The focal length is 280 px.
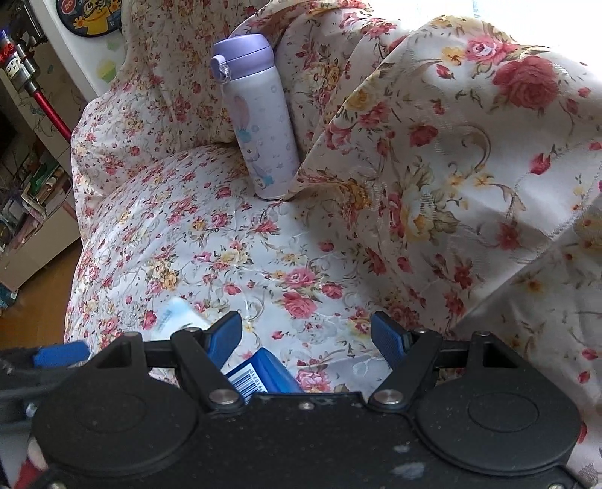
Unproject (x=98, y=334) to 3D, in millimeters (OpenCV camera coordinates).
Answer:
(-284, 119, 289)

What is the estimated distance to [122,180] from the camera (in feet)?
1.889

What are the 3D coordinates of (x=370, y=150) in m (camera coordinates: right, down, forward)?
(0.040, -0.063, 0.173)

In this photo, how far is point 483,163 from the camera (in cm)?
10.0

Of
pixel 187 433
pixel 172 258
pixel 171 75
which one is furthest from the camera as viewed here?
pixel 171 75

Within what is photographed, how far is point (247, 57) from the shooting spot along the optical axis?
216 mm

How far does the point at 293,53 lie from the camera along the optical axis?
240 mm

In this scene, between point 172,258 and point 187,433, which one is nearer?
point 187,433

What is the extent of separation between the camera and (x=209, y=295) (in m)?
0.276

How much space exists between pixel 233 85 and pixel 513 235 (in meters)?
0.260

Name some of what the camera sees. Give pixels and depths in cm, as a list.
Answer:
- blue barcoded pack (263, 372): 15.5 cm

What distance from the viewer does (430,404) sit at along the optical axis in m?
0.050

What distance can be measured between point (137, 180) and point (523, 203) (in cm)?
64.9

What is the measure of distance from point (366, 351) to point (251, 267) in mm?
142

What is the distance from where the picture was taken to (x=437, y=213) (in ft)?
0.401

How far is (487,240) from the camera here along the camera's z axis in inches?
3.77

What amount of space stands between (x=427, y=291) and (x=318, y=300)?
106 mm

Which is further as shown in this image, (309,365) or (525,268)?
(309,365)
